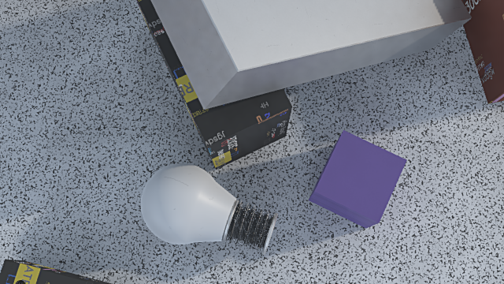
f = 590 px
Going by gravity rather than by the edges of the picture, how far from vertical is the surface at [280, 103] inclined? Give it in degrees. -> 90
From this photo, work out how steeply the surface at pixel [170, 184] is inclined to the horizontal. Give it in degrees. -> 23
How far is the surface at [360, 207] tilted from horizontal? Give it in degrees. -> 0
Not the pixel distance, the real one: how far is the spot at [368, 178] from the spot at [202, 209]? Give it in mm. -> 94
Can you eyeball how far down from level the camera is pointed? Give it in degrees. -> 77
